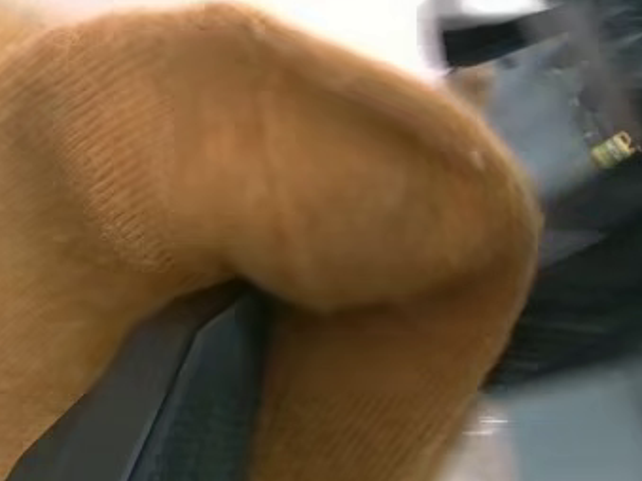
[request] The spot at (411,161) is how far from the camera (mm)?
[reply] 82 mm
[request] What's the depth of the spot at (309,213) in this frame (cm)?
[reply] 8.4 cm
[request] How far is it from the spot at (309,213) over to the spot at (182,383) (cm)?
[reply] 2.4 cm
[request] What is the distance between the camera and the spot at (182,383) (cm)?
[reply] 7.2 cm
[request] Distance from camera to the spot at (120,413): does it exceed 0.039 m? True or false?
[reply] True
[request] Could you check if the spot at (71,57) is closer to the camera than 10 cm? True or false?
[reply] True
